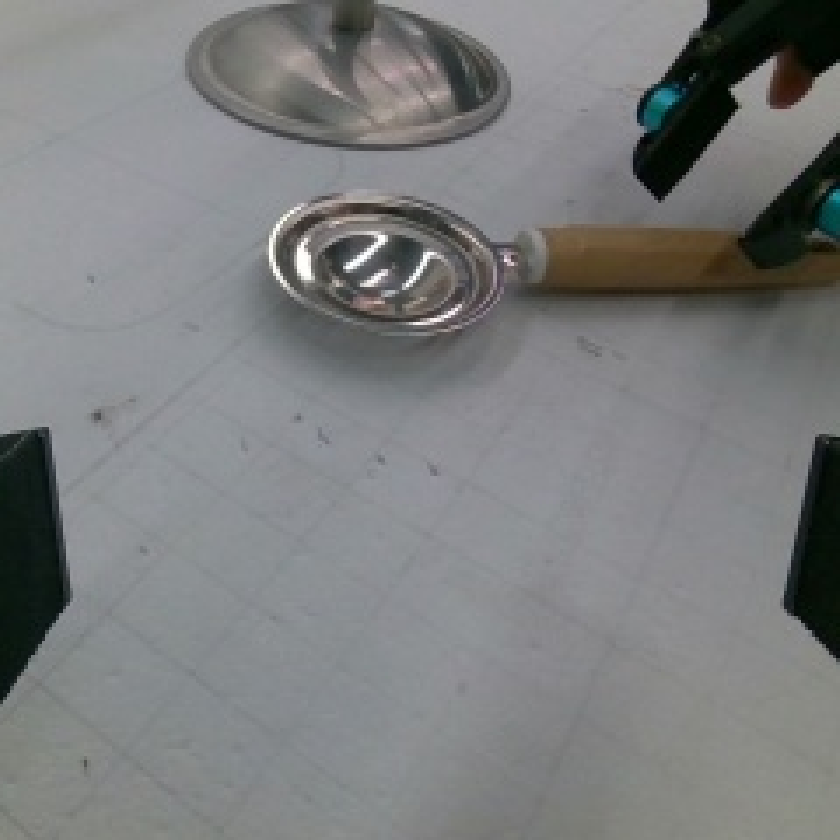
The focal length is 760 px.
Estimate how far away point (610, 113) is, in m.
0.35
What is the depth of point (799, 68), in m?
0.27
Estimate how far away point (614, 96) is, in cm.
36.2
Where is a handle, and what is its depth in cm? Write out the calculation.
Pixel: (579, 257)
Opposite edges: (684, 229), (684, 288)
Size in pixels = 288 - 229 = 59 px
Actual size: about 2.0 cm
Distance = focal length * actual size / size in pixels = 760 * 2.0 / 59 = 25.8 cm
